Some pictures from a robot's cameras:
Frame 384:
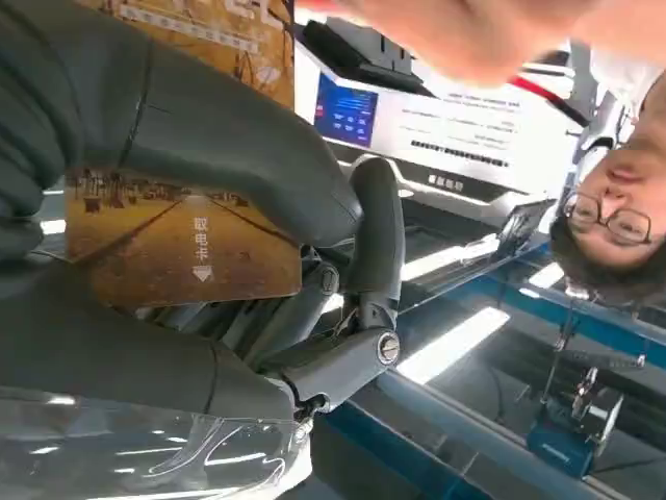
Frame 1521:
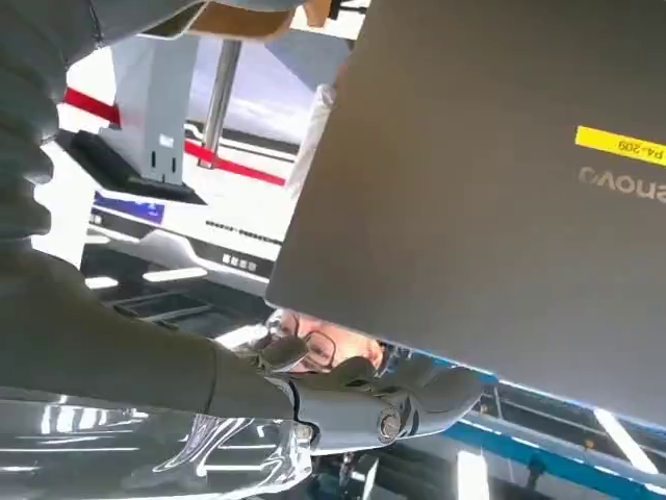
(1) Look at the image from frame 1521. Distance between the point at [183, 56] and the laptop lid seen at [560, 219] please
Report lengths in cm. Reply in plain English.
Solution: About 145cm apart.
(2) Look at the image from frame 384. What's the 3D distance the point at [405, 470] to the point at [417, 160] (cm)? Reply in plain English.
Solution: They're about 628cm apart.
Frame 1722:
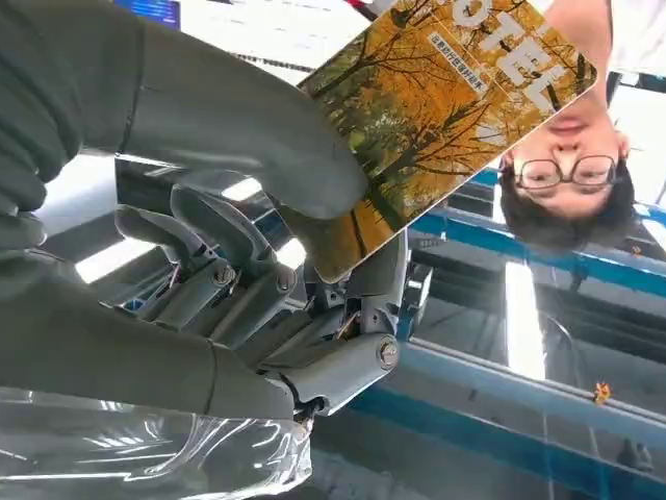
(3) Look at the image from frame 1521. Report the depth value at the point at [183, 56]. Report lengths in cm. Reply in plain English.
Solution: Depth: 143cm.
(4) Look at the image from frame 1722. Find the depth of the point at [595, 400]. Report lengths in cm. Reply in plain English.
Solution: Roughly 229cm.
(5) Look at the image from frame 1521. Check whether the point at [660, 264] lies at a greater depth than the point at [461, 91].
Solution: no
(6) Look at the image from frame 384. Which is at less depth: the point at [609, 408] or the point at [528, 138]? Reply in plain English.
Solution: The point at [609, 408] is nearer.
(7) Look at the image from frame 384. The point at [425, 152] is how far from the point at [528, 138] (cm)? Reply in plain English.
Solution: roughly 171cm
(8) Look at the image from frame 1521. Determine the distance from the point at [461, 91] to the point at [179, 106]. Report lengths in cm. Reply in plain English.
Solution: Around 136cm, point to point.
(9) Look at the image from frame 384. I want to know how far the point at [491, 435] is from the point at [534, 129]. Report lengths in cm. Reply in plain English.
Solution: Roughly 560cm in a straight line.
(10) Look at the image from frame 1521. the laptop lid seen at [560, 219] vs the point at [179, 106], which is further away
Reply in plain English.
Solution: Farther: the point at [179, 106]
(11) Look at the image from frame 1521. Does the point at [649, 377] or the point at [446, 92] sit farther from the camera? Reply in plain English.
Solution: The point at [446, 92].
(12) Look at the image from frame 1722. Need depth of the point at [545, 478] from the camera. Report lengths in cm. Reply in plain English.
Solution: I'd say 234cm.
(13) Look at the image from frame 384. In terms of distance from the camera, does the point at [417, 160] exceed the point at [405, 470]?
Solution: yes
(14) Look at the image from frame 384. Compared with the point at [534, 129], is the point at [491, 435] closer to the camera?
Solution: yes
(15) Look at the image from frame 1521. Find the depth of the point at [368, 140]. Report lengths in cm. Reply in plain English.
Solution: It's roughly 27cm from the lens.
